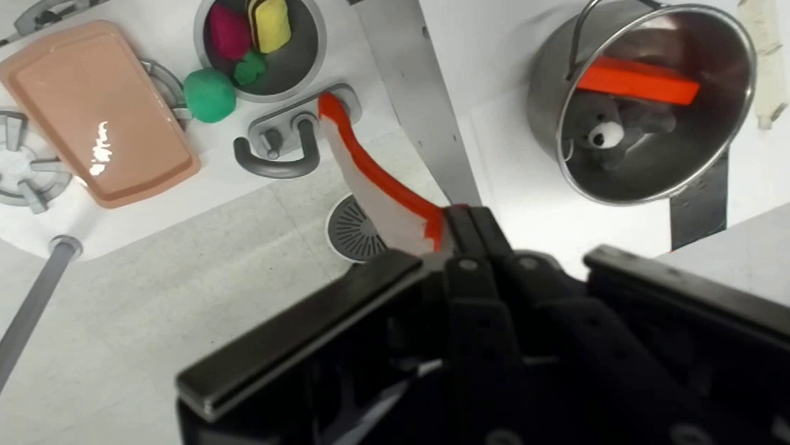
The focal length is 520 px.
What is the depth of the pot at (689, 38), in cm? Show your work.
Physical span: about 12.6 cm
Edges: (530, 76), (742, 123)
Span in the image = sqrt((742 - 530)^2 + (123 - 76)^2) = 217 px
Distance = focal length * physical span / span in the image = 520 * 12.6 / 217 = 30.2 cm
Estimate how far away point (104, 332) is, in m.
1.409
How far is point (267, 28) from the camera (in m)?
0.669
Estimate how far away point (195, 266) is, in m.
1.364
